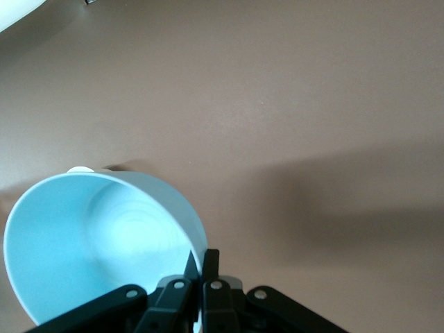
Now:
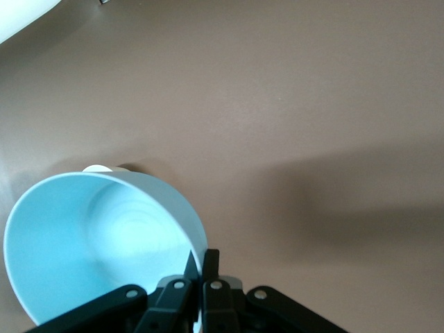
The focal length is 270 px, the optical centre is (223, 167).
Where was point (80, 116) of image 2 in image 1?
[66, 116]
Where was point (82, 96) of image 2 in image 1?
[69, 96]
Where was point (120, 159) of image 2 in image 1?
[105, 161]
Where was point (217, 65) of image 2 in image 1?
[201, 68]
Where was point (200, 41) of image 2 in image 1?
[185, 44]
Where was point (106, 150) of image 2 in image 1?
[92, 151]
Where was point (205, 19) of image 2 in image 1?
[190, 21]
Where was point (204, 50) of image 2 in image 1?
[188, 52]
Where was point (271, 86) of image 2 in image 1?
[254, 90]
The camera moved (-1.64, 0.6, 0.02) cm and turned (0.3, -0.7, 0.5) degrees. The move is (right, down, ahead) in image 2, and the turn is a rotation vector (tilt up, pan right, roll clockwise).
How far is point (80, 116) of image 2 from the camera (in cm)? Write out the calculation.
Match in image 1: (66, 116)
Lens distortion: small
With the camera's turn undone = (66, 116) rotated by (-0.3, 0.7, -0.5) degrees = (70, 119)
Shift in x = 70 - 80 = -10 px
Pixels from centre = 70 - 223 = -153 px
Depth = (focal length · move right - pixels from centre · move ahead) / shift = (270 · (-1.64) - (-153) · 0.02) / (-10) = (-442.8 - (-3.06)) / (-10) = -439.74 / (-10) = 44.0 cm
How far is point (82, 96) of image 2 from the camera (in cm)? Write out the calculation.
Match in image 1: (69, 96)
Lens distortion: small
With the camera's turn undone = (69, 96) rotated by (-0.3, 0.7, -0.5) degrees = (73, 99)
Shift in x = 73 - 82 = -9 px, too small to triangulate
Depth ≈ 43.1 cm
